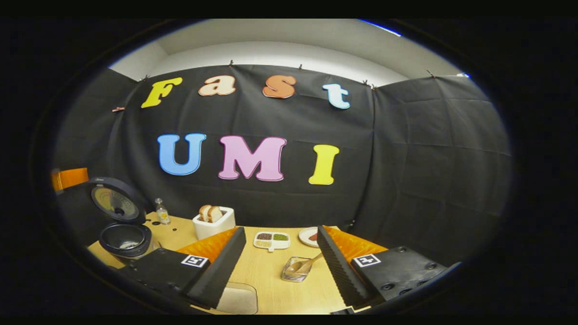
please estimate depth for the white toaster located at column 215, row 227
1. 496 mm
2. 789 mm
1. 496 mm
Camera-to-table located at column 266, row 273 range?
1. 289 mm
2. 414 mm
2. 414 mm
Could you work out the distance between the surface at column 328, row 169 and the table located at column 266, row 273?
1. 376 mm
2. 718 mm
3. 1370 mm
2. 718 mm
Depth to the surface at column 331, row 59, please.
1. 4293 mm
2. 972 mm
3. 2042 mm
2. 972 mm
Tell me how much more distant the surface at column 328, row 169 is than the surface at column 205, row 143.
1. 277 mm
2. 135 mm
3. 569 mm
2. 135 mm
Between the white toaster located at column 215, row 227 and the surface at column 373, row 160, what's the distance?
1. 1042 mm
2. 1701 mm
1. 1042 mm
